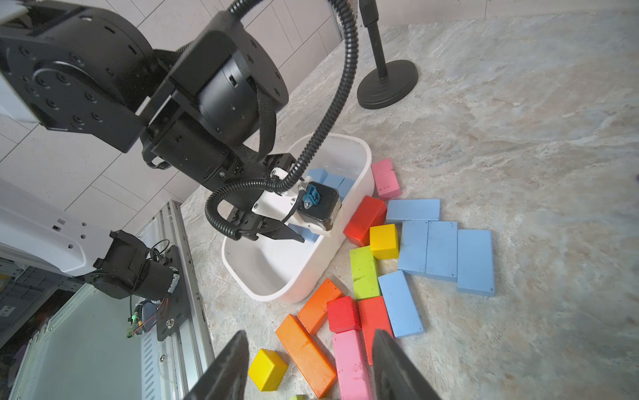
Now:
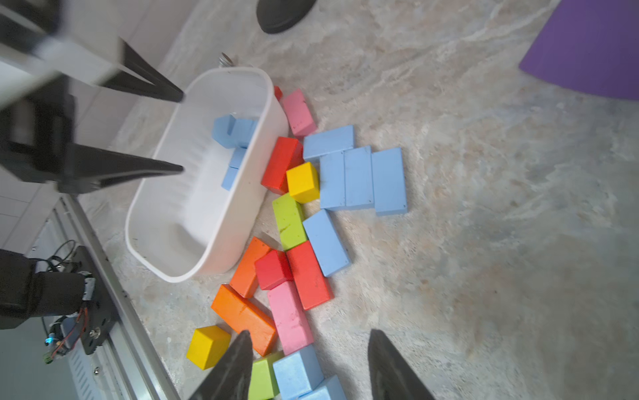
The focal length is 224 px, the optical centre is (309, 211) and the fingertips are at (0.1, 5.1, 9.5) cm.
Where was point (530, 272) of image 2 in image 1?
out of view
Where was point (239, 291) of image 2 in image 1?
[305, 325]
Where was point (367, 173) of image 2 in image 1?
[451, 247]
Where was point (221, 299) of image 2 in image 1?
[287, 328]
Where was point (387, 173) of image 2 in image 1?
[474, 252]
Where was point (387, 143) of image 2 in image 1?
[474, 222]
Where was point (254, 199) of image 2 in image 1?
[334, 244]
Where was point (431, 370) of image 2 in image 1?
out of view
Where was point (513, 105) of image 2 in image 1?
[629, 215]
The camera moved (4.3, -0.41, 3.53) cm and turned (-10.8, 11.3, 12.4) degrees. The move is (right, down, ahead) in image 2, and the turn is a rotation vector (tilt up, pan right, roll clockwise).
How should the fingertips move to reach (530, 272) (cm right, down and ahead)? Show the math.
Same point in image 1: out of view, so can't triangulate
Estimated depth ≈ 17.4 cm
Right of the camera ≈ 17.2 cm
Down from the camera ≈ 4.3 cm
Offset = (right, down, depth) - fingertips = (17.2, 4.3, 17.4) - (0.1, 5.1, 9.5) = (17.1, -0.8, 7.9) cm
Would closing now pinch that exact spot? no
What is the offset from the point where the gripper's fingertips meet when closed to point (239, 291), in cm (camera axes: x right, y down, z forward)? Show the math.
Same point in image 1: (305, 325)
Lens distortion: small
Corrected for the turn = (305, 325) rotated by (10.8, -11.3, -12.4) degrees = (281, 280)
Parallax in x = 281 - 239 = 42 px
Pixels from centre = 281 - 309 = -28 px
Depth = (focal length * move right - pixels from centre * move ahead) / parallax = (224 * 4.3 - (-28) * 3.53) / 42 = (963.2 - (-98.84)) / 42 = 1062.04 / 42 = 25.3 cm
Right of the camera ≈ -7.9 cm
Down from the camera ≈ 8.3 cm
Offset = (right, down, depth) - fingertips = (-7.9, 8.3, 25.3) - (0.1, 5.1, 9.5) = (-8.0, 3.2, 15.8) cm
Would closing now pinch that exact spot? no
